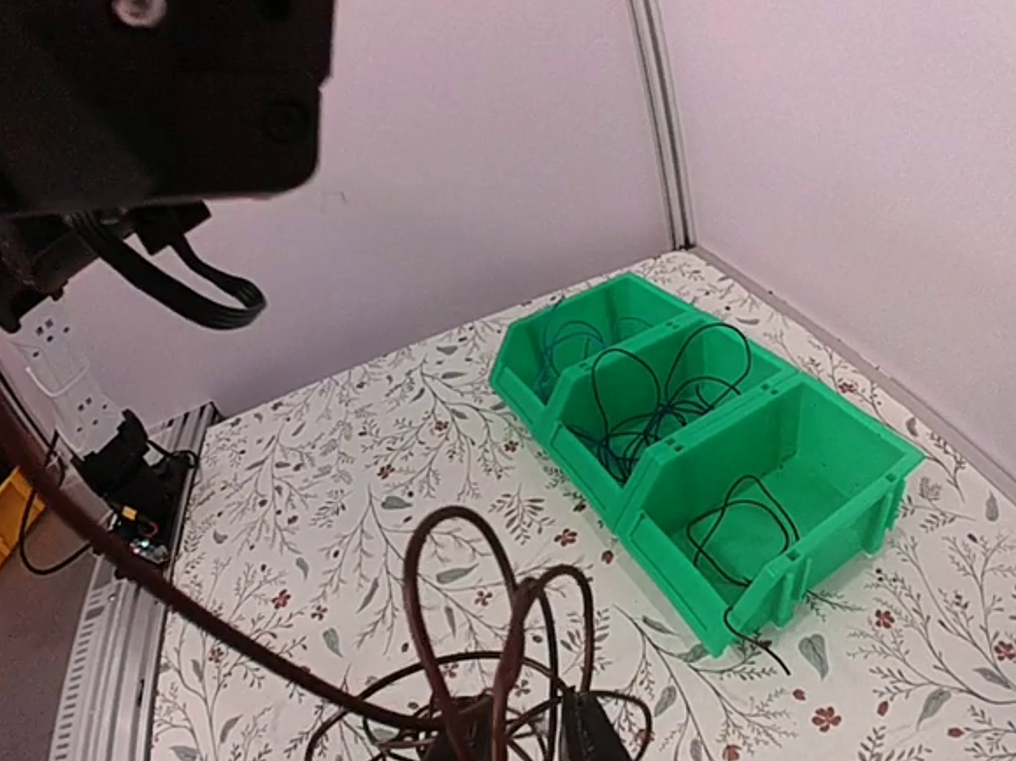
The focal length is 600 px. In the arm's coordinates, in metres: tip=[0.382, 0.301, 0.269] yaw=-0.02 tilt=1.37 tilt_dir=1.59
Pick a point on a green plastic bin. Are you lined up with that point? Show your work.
Green plastic bin: at (832, 463)
Where the gripper would land if lowered straight down: below the image
Gap right in the image ≈ 0.193 m
Gap up in the image ≈ 0.256 m
Image right, in the arm's axes = (cos(yaw), sin(yaw)) = (cos(-0.02), sin(-0.02)) = (1.000, -0.020)
Image up, in the arm's axes = (-sin(yaw), cos(yaw)) = (0.020, 1.000)
Move = gap right * image right + gap up * image up = 0.193 * (1.000, -0.020) + 0.256 * (0.020, 1.000) = (0.198, 0.252) m
Target = tip + move = (0.382, 0.301) + (0.198, 0.252) = (0.580, 0.553) m
Length of the move = sqrt(0.198^2 + 0.252^2) = 0.320 m
Lined up (within 0.02 m)? 0.320 >= 0.02, so no
